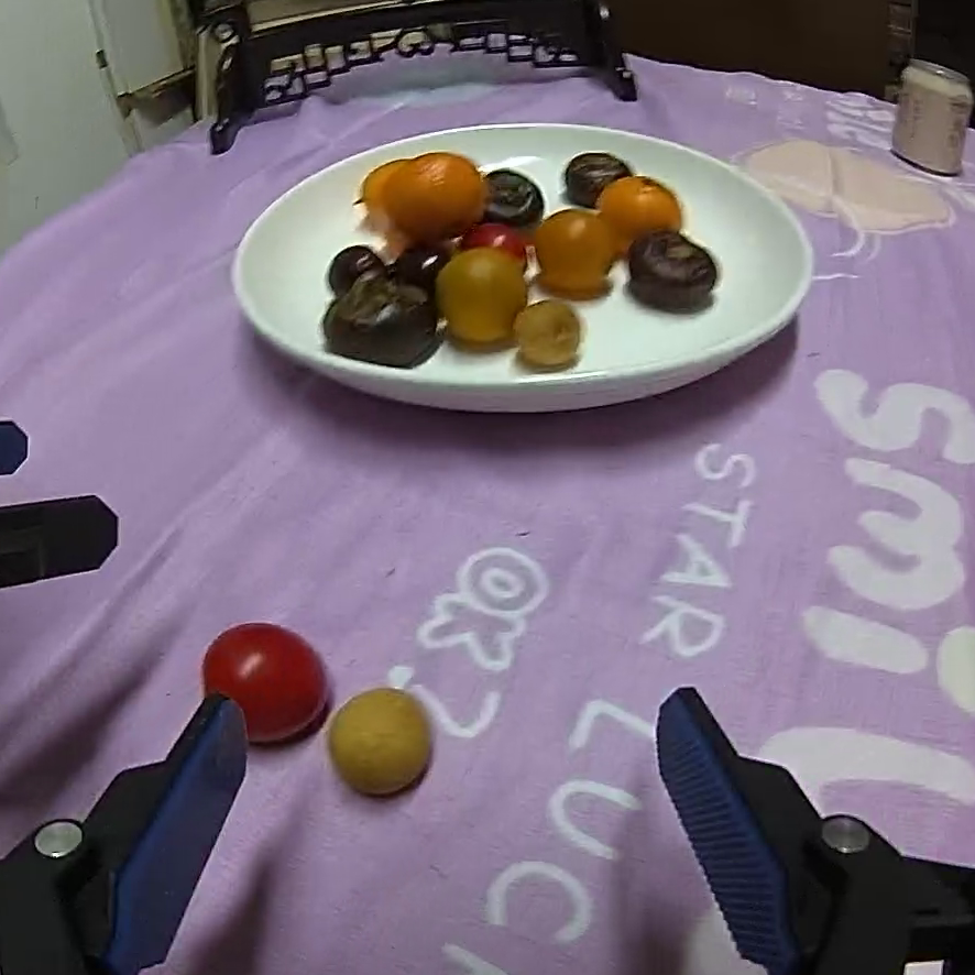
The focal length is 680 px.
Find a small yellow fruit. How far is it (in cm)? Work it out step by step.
Position in the image: (376, 737)
Edges: (331, 759), (429, 726)
Size in pixels = sqrt((429 - 331)^2 + (759 - 726)^2) = 103 px
Physical size ≈ 2.4 cm
Depth = focal length * physical size / size in pixels = 680 * 2.4 / 103 = 15.8 cm
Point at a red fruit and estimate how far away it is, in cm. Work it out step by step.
Position in the image: (254, 663)
Edges: (224, 632), (311, 728)
Size in pixels = sqrt((311 - 224)^2 + (728 - 632)^2) = 130 px
Physical size ≈ 3.3 cm
Depth = focal length * physical size / size in pixels = 680 * 3.3 / 130 = 17.3 cm
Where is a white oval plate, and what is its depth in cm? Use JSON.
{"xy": [749, 245], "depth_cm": 27.9}
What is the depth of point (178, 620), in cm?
19.8
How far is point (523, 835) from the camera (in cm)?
14.9
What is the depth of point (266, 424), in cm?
25.5
